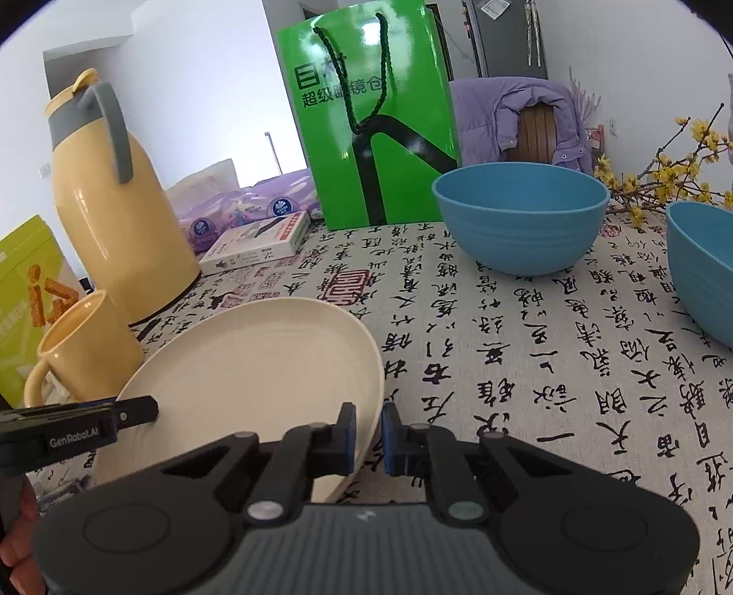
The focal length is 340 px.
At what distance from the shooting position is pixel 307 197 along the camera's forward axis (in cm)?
41.7

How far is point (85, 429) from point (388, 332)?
7.77 inches

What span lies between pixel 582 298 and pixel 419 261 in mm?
146

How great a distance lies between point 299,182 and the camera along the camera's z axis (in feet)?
1.353

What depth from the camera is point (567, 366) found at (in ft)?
0.573

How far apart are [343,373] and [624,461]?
153 millimetres

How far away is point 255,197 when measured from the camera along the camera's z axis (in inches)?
16.72

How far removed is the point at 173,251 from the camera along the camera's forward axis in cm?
34.5

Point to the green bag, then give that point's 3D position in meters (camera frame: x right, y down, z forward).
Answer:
(371,115), at (0.004, -0.209, 0.283)

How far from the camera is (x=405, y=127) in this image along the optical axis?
30.7cm

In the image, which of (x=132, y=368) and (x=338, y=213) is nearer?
(x=132, y=368)

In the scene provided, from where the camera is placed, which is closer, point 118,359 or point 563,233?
point 563,233

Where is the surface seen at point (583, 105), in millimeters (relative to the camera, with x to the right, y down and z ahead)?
(1254, -1308, 1348)

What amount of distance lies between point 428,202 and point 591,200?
179mm

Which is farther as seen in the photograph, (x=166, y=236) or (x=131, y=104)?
(x=131, y=104)

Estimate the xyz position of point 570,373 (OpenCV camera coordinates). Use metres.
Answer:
(0.116, 0.024, 0.170)

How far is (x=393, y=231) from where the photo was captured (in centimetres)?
35.7

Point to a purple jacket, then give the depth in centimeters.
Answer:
[504,115], 75.3 centimeters

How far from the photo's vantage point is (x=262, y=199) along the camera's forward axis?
0.424 metres
